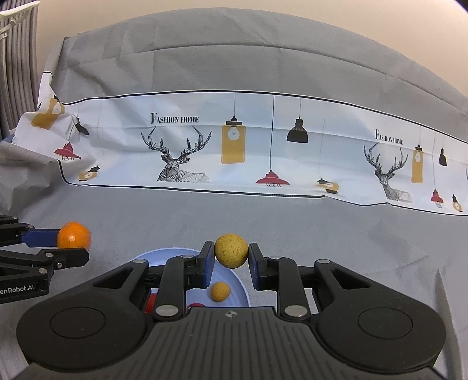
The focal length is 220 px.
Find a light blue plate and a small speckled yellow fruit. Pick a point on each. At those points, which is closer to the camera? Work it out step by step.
Light blue plate: at (237, 298), depth: about 27.5 cm
Small speckled yellow fruit: at (231, 248), depth: about 13.6 cm
Comparison: 13.6 < 27.5
Closer to the camera: small speckled yellow fruit
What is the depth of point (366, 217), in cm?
44.0
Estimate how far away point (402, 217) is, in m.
0.443
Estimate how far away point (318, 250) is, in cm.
36.5
